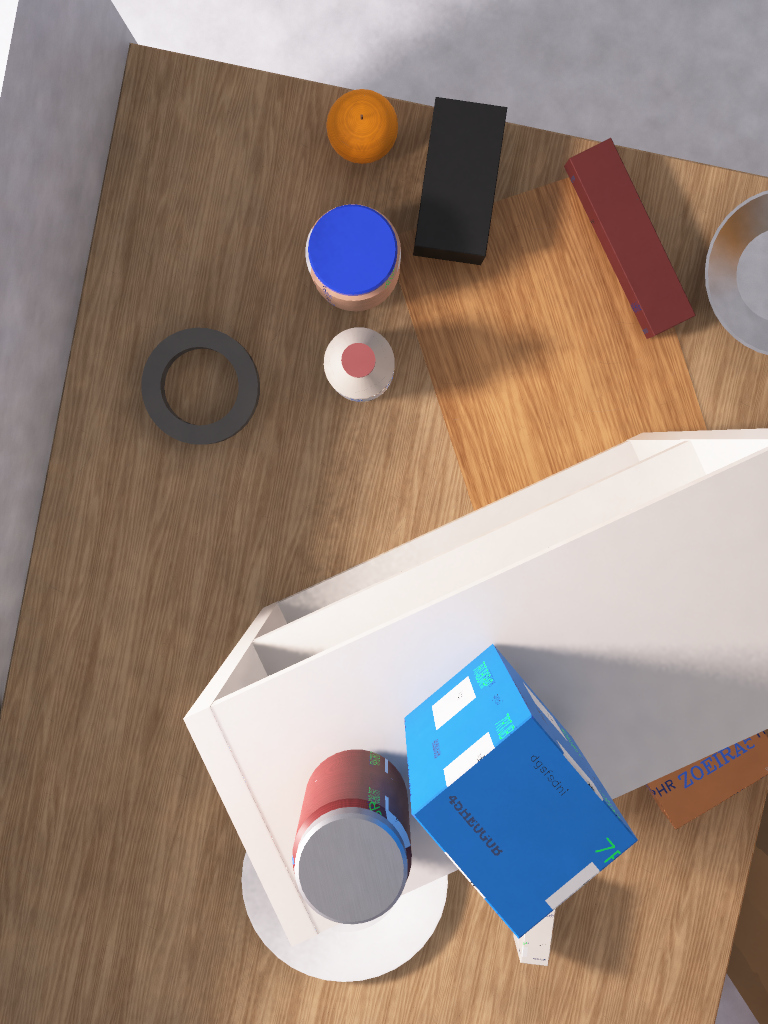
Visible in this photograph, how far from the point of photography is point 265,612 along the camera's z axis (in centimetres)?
123.5

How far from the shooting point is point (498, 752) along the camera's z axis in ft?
1.887

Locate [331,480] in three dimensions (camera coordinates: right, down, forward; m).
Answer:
(-0.052, -0.031, 1.292)

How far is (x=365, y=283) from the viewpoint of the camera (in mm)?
1160

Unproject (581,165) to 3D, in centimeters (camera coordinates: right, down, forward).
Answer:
(18.8, -33.0, 123.7)

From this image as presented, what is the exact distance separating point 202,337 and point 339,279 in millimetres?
174

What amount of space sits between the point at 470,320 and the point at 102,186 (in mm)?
385

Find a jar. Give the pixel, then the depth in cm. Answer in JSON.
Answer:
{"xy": [354, 257], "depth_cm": 115.8}

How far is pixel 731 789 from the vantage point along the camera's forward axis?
4.079ft

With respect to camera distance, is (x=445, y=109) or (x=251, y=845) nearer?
(x=251, y=845)

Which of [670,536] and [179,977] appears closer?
[670,536]

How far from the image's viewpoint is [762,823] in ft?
6.628

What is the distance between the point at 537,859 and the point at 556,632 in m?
0.218

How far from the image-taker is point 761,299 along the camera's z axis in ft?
4.196

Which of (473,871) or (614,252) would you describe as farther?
(614,252)

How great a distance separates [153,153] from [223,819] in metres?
0.665

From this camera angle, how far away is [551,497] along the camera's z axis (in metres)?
1.275

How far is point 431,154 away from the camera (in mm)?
1211
